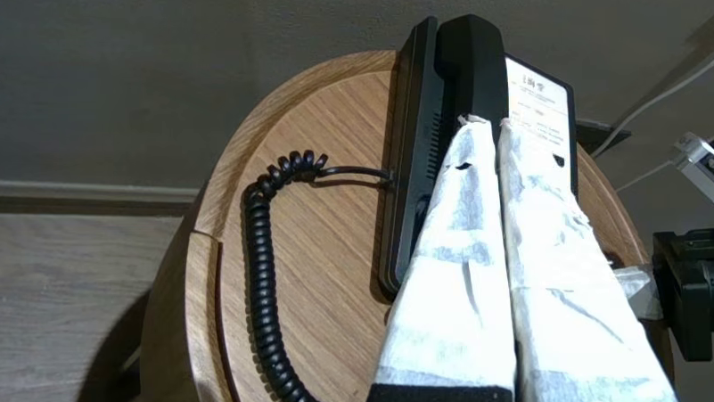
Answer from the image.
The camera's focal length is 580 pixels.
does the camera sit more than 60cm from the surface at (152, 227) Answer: Yes.
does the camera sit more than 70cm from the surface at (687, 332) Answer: No.
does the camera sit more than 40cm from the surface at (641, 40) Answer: Yes.
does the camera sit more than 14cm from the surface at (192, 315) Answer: Yes.
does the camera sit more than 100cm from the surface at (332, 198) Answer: No.
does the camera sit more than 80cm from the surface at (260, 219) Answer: No.
